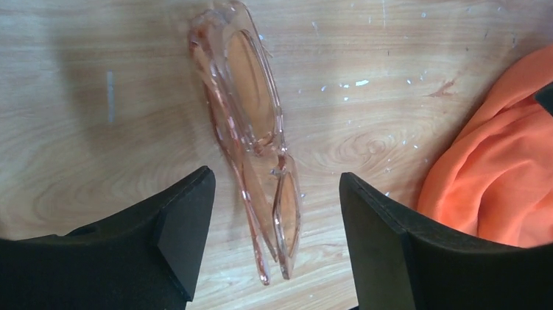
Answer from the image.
Prompt: how far in front of the tool tip is the orange cloth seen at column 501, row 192, along the approach
In cm, please.
Response: 4.2

Prompt: Is the orange cloth leftward or rightward of the gripper?
Response: right

